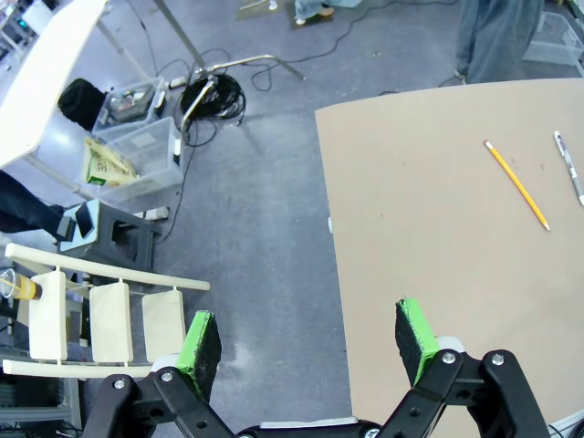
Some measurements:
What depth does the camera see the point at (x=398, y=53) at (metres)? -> Approx. 1.647 metres
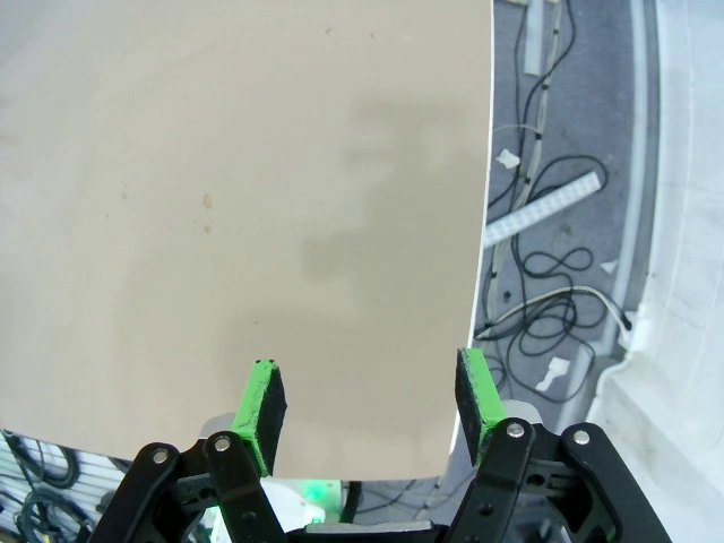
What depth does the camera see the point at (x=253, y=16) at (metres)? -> Approx. 0.266 metres
